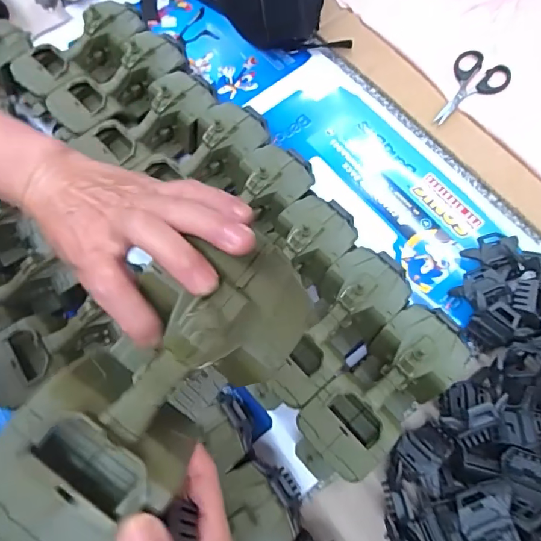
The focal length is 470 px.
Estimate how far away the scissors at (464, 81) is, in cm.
62.2
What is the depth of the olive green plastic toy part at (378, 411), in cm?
46.4
